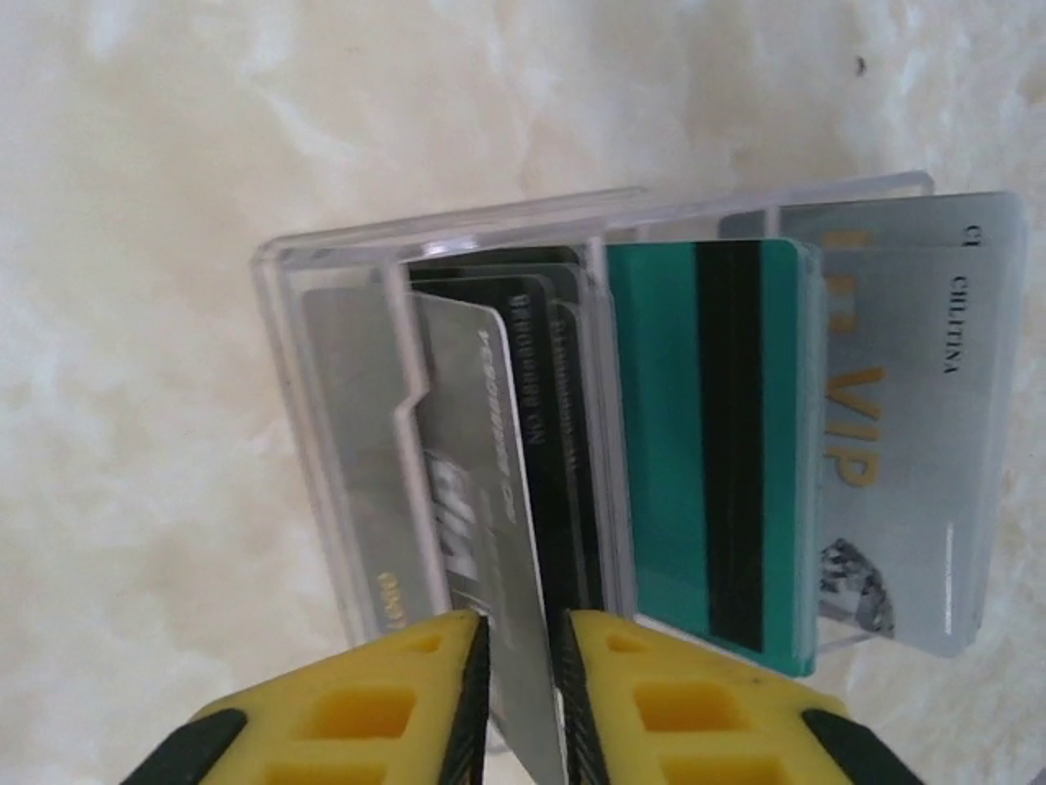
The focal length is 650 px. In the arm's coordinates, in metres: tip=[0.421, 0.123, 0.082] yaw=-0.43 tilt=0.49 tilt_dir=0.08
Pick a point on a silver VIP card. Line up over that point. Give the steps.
Silver VIP card: pixel (899, 442)
Where the gripper would land: (469, 571)
Error right in the image: about 0.084 m
Error up in the image: about 0.018 m
Image right, in the arm's axes = (cos(yaw), sin(yaw)) = (cos(-0.43), sin(-0.43)) = (0.909, -0.417)
Image up, in the arm's axes = (-sin(yaw), cos(yaw)) = (0.417, 0.909)
Move = error right * image right + error up * image up = 0.084 * (0.909, -0.417) + 0.018 * (0.417, 0.909) = (0.084, -0.019) m
Target = tip + move = (0.421, 0.123) + (0.084, -0.019) = (0.505, 0.104) m
Distance to move = sqrt(0.084^2 + (-0.019)^2) = 0.086 m
Lined up before moving (within 0.02 m)? 0.086 >= 0.02, so no
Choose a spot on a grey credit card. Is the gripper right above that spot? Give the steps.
Grey credit card: pixel (474, 475)
Where the gripper would land: (469, 571)
Error right in the image: about -0.001 m
Error up in the image: about 0.019 m
Image right, in the arm's axes = (cos(yaw), sin(yaw)) = (cos(-0.43), sin(-0.43)) = (0.909, -0.417)
Image up, in the arm's axes = (-sin(yaw), cos(yaw)) = (0.417, 0.909)
Move = error right * image right + error up * image up = -0.001 * (0.909, -0.417) + 0.019 * (0.417, 0.909) = (0.007, 0.018) m
Target = tip + move = (0.421, 0.123) + (0.007, 0.018) = (0.428, 0.141) m
Distance to move = sqrt(0.007^2 + 0.018^2) = 0.019 m
Lined up (within 0.02 m)? 0.019 < 0.02, so yes
